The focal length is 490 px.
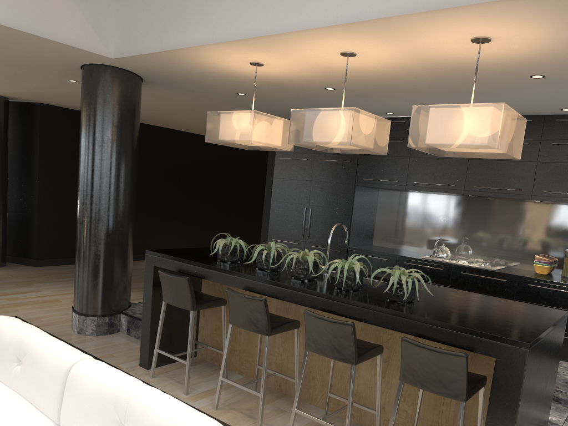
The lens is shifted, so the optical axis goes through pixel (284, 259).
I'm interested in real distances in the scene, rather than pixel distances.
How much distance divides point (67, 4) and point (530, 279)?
203 inches

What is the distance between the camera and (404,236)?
6.84m

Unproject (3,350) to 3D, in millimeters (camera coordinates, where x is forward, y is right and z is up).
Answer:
(2724, -1560, -506)

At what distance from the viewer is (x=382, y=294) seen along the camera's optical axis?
3.30 m

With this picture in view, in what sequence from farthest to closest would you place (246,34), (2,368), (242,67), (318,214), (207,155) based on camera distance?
(207,155), (318,214), (242,67), (246,34), (2,368)

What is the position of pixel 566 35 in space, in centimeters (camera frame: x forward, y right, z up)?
(282, 163, 129)

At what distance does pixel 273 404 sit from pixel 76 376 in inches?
76.7

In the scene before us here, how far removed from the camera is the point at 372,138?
139 inches

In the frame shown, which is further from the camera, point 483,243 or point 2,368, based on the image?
point 483,243

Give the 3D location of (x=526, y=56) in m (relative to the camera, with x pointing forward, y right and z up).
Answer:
(3.27, 1.62, 1.36)

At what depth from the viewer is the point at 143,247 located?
33.0 feet

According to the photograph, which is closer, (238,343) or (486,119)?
(486,119)

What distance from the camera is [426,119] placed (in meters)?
2.99

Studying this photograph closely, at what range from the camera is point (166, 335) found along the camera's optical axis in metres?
4.47

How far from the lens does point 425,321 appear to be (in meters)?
2.75

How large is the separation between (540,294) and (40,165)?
25.2ft

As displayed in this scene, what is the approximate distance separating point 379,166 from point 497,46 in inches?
124

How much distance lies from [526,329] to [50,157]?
7.98 metres

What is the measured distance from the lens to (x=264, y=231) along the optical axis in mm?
7529

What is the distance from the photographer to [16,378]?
2634 millimetres

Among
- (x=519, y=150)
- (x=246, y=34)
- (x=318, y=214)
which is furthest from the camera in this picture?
(x=318, y=214)

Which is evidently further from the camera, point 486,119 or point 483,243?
point 483,243

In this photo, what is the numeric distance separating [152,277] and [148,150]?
620 cm
